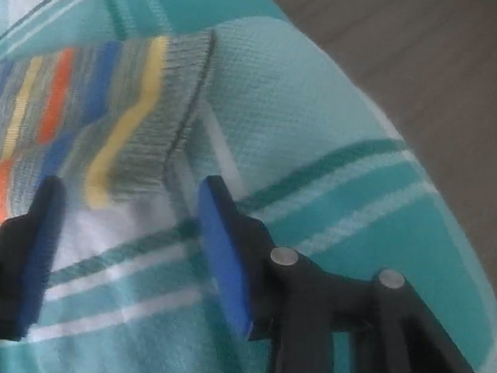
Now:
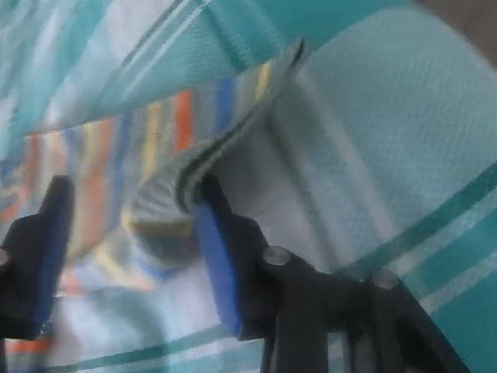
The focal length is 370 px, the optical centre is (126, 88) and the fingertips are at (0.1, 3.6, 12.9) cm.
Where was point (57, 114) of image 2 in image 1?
out of view
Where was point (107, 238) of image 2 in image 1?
out of view
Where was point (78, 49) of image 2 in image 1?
out of view
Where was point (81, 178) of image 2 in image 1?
out of view
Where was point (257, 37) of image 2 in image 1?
[145, 16]
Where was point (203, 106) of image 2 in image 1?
[84, 62]
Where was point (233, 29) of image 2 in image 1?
[125, 6]
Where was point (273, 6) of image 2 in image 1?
out of view
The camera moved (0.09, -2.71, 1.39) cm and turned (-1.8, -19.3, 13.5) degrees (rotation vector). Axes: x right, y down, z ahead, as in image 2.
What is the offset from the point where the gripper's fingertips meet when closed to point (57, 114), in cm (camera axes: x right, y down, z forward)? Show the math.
In image 1: out of view, so can't triangulate
Depth ≈ 33.7 cm
Right of the camera = (x - centre x) × depth / focal length = (57 - 126) × 33.7 / 370 = -6.3 cm
Down from the camera = (y - centre y) × depth / focal length = (114 - 88) × 33.7 / 370 = 2.4 cm
Offset = (right, down, depth) - fingertips = (-6.3, 2.4, 33.7) - (0.1, 3.6, 12.9) = (-6.4, -1.2, 20.8) cm
Between the fingers? no
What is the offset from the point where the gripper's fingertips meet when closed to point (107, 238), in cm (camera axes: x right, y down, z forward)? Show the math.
In image 1: out of view, so can't triangulate
Depth ≈ 20.2 cm
Right of the camera ≈ -1.1 cm
Down from the camera ≈ 8.7 cm
Offset = (right, down, depth) - fingertips = (-1.1, 8.7, 20.2) - (0.1, 3.6, 12.9) = (-1.2, 5.1, 7.3) cm
Between the fingers? no
